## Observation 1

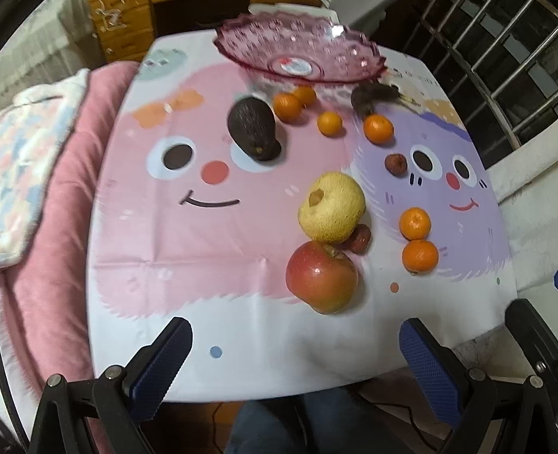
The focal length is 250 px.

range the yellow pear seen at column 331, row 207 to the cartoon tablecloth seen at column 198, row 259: 5.8 inches
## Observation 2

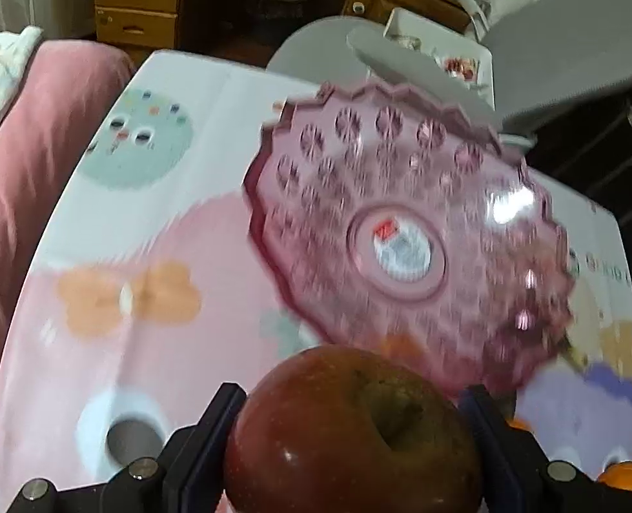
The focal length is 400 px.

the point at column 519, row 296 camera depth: 12.1 inches
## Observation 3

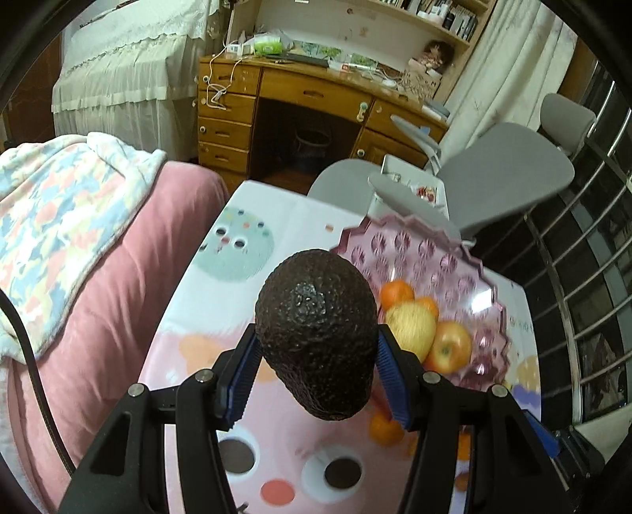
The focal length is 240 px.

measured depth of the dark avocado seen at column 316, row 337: 3.4 inches
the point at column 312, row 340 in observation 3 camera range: 3.4 inches
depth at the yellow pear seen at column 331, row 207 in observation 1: 8.7 inches
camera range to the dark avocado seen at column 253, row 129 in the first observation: 10.4 inches
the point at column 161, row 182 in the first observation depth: 11.0 inches
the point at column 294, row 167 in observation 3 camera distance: 58.5 inches
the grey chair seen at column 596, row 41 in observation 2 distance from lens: 17.7 inches
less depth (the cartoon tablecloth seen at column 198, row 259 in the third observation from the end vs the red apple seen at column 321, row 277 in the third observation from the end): the red apple
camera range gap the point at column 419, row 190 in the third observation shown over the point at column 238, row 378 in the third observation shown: 28.3 inches
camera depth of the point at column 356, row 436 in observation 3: 8.4 inches
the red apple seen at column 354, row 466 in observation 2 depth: 2.7 inches
